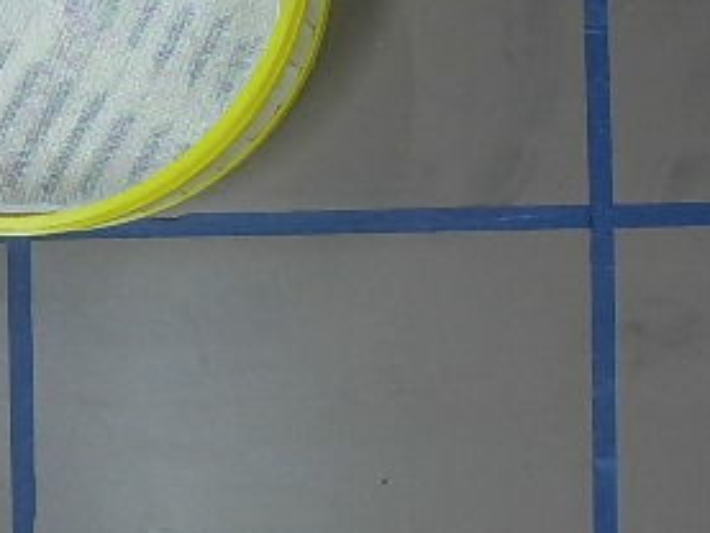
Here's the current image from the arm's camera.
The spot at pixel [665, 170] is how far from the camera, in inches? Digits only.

18.9

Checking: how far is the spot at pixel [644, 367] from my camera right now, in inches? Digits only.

19.2

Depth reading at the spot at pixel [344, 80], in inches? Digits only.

19.4

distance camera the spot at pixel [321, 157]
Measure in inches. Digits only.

19.6

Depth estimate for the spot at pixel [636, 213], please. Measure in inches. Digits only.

19.0

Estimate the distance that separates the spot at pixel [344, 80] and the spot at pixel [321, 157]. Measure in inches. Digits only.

1.3

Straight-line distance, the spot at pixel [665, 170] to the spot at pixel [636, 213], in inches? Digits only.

0.9

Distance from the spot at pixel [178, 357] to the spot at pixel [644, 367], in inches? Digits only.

7.7

